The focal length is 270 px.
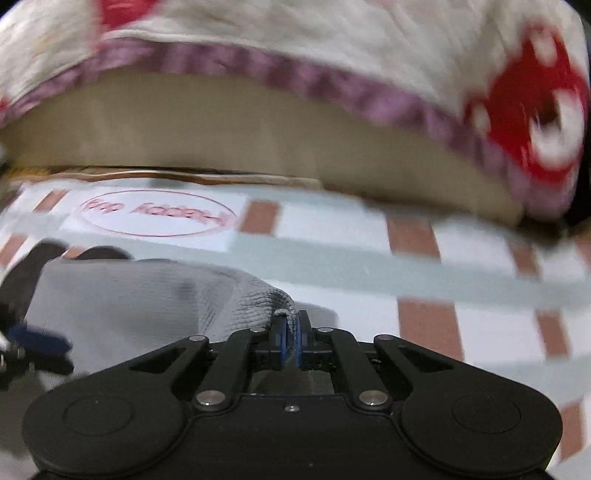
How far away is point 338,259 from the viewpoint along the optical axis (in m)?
0.27

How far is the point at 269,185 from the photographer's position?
1.184 feet

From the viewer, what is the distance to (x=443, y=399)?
5.1 cm

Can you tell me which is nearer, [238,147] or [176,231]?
[176,231]

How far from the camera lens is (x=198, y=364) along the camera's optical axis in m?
0.08

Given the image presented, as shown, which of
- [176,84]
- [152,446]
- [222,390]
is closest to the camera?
[152,446]

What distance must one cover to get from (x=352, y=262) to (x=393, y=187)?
16.3 cm

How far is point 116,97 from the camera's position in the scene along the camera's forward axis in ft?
1.07

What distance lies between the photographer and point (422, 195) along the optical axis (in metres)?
0.36

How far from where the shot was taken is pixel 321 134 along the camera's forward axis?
334 mm

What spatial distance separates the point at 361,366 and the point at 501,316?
262mm

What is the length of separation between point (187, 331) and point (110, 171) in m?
0.41

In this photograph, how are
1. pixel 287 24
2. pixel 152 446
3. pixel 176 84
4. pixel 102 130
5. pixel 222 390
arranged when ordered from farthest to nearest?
pixel 102 130 → pixel 176 84 → pixel 287 24 → pixel 222 390 → pixel 152 446

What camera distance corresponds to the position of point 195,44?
24.7 centimetres

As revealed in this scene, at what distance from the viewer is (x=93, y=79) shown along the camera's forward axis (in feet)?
0.98

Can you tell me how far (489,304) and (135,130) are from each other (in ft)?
1.84

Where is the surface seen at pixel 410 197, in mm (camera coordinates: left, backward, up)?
(-167, -360, 82)

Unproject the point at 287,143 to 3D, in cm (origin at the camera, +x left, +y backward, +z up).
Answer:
(0.8, -35.3, 15.3)

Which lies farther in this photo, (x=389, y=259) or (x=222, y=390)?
(x=389, y=259)

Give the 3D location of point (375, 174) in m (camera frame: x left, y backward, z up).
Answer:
(-0.113, -0.359, 0.112)

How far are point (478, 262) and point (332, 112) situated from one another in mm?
261

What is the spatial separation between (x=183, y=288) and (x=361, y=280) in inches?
6.64

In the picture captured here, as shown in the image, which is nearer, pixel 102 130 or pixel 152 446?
pixel 152 446
